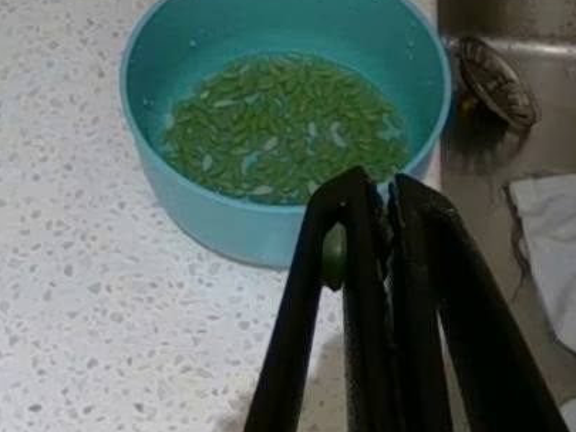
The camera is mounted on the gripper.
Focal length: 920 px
Work out which of point (x=73, y=189) and point (x=497, y=188) is closer to the camera.
Point (x=73, y=189).
Work out which of point (x=569, y=20) and point (x=93, y=314) is closer to the camera.
Point (x=93, y=314).
Work out which of point (x=433, y=76) and point (x=542, y=265) is closer to the camera.
Point (x=433, y=76).
Not the pixel distance, the real one: how far is point (x=73, y=189) from point (x=569, y=20)? Round it.
40 centimetres.
What depth would a depth sensor at the camera report for point (x=511, y=263)? Round it.
54 centimetres.
Quick check: how far is point (x=497, y=188) from point (x=511, y=263)? Round it.
5 centimetres.
Work out how far point (x=542, y=265) is from point (x=93, y=314). Round it.
31 centimetres.
